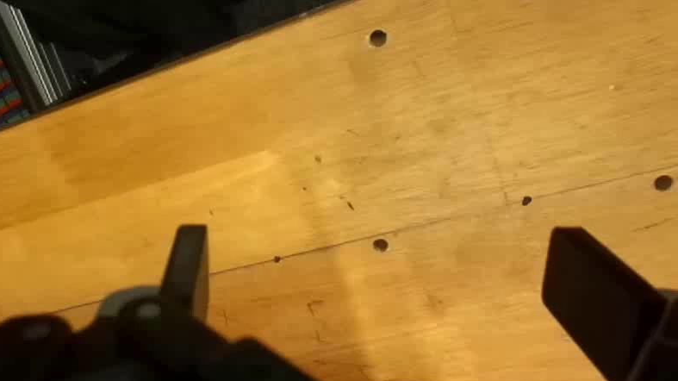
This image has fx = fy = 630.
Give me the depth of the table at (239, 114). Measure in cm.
roughly 37.8 cm

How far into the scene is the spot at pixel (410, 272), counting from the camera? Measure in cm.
roughly 41.8 cm

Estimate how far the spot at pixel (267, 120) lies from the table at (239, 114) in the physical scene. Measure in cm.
roughly 1.7 cm

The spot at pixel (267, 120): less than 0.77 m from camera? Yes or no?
yes

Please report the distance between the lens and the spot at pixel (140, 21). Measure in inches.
roughly 36.7 in

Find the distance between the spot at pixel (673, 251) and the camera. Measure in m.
roughly 0.388 m

